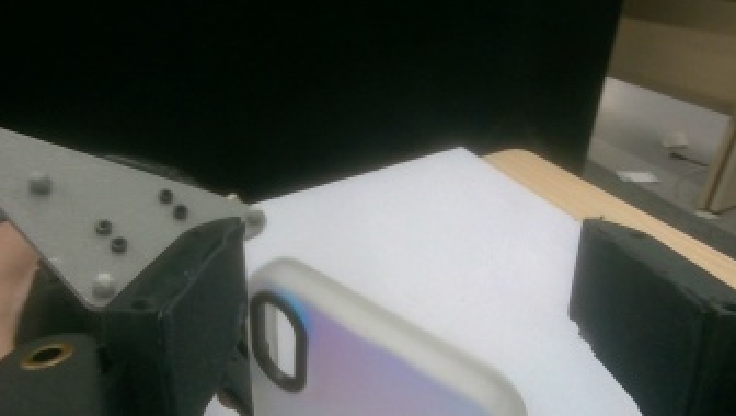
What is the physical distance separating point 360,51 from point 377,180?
668 mm

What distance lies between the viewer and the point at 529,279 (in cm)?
40.1

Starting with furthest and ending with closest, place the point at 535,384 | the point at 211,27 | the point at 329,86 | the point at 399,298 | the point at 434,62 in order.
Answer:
the point at 434,62
the point at 329,86
the point at 211,27
the point at 399,298
the point at 535,384

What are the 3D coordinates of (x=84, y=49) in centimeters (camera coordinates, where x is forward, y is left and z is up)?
(70.0, 41.8, 23.4)

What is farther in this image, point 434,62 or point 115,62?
point 434,62

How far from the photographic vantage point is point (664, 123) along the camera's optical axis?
2.214 metres

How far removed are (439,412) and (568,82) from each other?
150.7 cm

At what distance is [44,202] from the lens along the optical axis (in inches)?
4.90

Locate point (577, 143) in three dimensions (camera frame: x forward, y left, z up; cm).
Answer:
(148.3, -65.2, 20.1)

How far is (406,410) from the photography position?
0.323ft

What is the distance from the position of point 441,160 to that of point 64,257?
0.501m

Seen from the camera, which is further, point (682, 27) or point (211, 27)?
point (682, 27)

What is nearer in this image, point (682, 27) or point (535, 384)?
point (535, 384)

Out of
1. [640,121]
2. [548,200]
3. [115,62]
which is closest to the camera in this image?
[548,200]

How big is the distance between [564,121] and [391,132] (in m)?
0.570

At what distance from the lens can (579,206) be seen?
1.705ft

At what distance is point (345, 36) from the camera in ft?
3.534

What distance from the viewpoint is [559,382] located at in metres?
0.313

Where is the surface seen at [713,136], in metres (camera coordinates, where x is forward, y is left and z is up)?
(2.062, -1.502, 0.310)

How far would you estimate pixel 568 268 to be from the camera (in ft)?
1.352

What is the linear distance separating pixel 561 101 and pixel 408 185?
1110mm

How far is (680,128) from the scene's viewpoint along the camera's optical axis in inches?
84.85

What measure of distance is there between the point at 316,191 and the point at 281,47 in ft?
1.731
